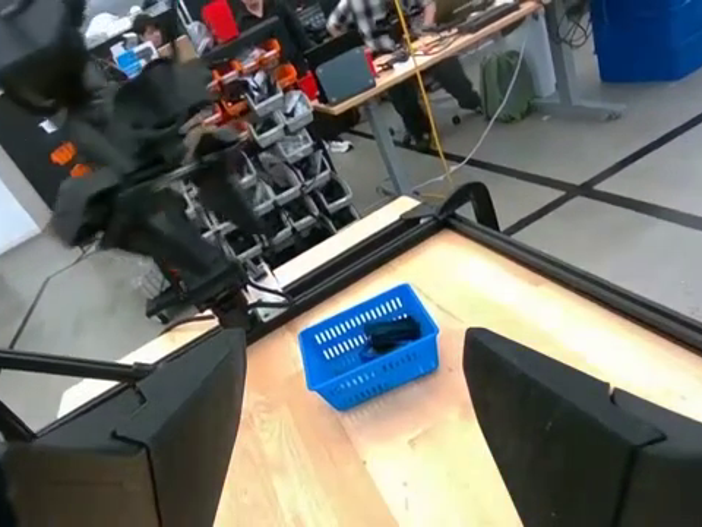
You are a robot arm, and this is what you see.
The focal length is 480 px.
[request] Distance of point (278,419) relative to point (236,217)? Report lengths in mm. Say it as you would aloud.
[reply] two hundred seventy-nine millimetres
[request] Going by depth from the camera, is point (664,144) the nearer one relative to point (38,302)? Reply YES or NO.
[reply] YES
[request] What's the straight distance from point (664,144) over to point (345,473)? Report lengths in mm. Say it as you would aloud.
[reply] two thousand five hundred forty-eight millimetres
